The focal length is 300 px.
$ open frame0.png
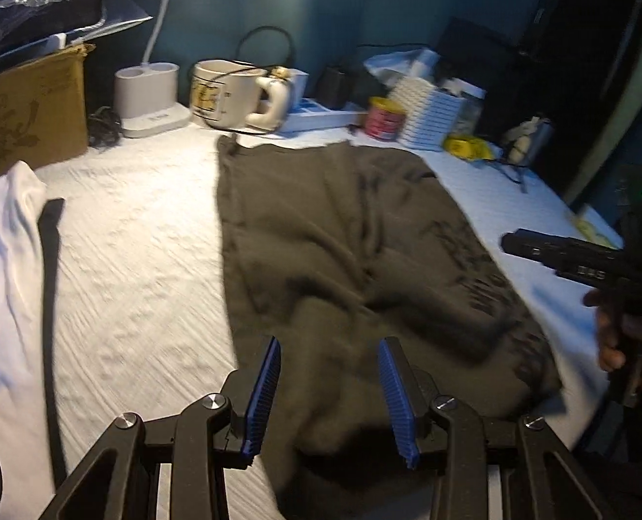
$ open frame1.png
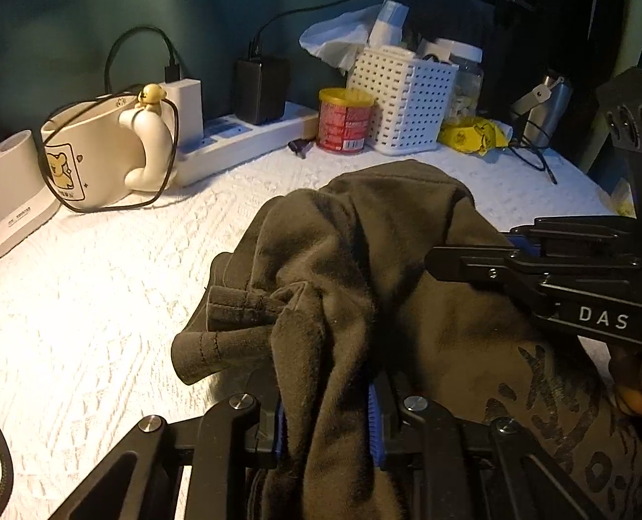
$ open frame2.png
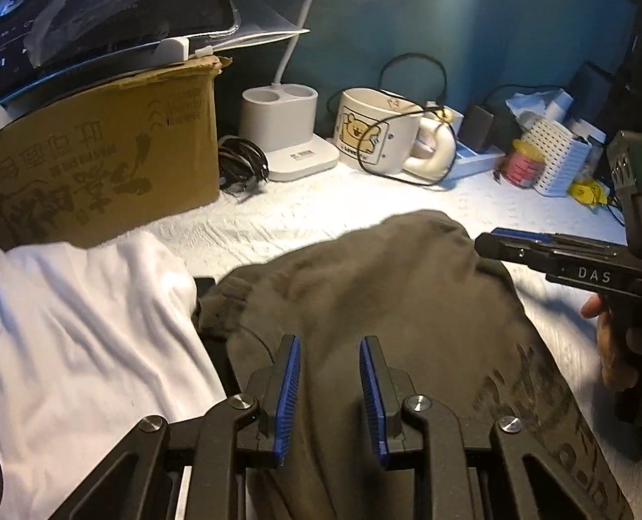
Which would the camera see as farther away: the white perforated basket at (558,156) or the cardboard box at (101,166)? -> The white perforated basket.
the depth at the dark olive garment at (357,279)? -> Roughly 7.0 inches.
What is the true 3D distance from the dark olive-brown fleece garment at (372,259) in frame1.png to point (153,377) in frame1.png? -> Roughly 4.7 inches.
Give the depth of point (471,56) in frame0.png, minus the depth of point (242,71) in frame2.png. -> 10.7 inches.
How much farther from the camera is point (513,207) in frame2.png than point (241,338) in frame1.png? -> 9.6 inches.
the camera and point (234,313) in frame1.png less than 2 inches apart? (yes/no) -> No.
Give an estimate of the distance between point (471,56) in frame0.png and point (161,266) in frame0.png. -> Roughly 30.4 inches.
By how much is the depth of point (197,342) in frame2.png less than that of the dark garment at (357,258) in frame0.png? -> 2.8 inches.
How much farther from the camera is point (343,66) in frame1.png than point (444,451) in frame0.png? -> 8.9 inches.
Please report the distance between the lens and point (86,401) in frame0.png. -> Roughly 4.7 inches.
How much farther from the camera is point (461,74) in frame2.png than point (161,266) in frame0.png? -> 4.2 inches.
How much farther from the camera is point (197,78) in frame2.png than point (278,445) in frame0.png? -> 1.4 inches.
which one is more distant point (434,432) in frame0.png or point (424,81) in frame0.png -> Point (424,81) in frame0.png.
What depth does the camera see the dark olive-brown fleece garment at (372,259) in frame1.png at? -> Roughly 5.5 inches.
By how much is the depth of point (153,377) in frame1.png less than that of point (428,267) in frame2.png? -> 3.1 inches.
